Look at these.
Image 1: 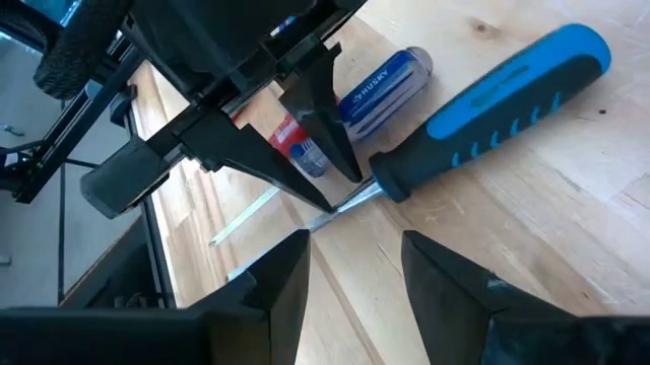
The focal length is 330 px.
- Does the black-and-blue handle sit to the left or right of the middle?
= right
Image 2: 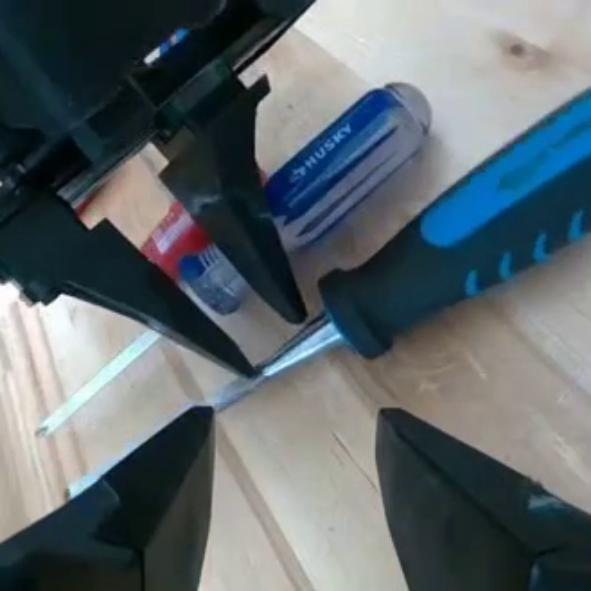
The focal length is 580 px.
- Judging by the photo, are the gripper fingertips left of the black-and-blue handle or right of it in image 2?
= left
